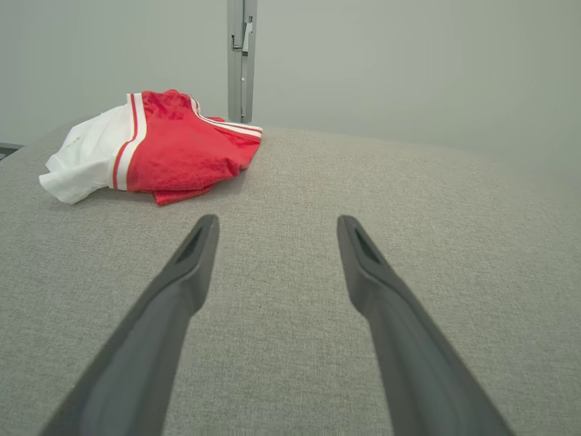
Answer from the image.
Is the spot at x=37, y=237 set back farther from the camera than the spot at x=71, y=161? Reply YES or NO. NO
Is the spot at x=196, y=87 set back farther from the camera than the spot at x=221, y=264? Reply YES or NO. YES
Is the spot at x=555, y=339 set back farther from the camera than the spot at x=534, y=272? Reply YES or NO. NO
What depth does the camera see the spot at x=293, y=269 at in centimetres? I'd estimate 24.1 cm.
